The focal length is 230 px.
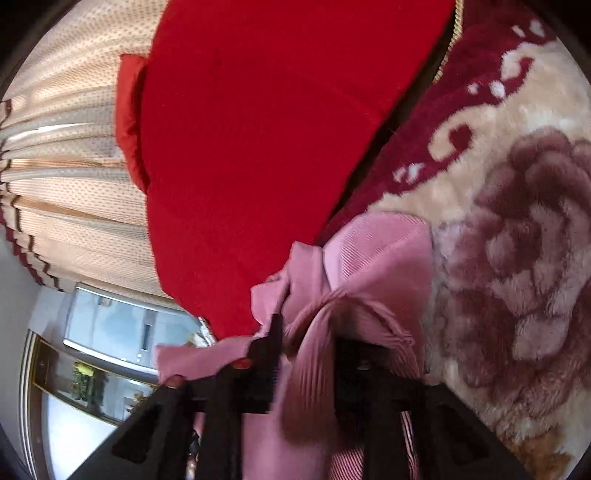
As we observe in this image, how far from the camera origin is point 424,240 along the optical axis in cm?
13.6

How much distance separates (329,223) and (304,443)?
0.839 feet

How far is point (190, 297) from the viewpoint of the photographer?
2.798ft

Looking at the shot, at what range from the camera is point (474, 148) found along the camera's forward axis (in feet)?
0.331

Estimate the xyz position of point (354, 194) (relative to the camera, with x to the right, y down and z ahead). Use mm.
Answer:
(60, -73, 239)

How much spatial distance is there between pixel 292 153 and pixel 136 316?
1.595 m

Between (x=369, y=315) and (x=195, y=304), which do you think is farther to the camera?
(x=195, y=304)

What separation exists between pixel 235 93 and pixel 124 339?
1.625 m

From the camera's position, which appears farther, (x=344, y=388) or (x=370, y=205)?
(x=370, y=205)

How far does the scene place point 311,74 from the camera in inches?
7.49

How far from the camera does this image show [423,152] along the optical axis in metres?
0.148

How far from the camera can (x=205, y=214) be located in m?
0.460

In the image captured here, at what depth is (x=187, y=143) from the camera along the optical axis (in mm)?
356

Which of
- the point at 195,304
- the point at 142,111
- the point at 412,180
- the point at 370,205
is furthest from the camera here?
the point at 195,304

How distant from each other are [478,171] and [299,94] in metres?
0.211

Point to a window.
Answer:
(122, 325)

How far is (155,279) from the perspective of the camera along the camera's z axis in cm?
121.0

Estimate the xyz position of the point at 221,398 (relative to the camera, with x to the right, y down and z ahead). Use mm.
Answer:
(-26, 46, 61)
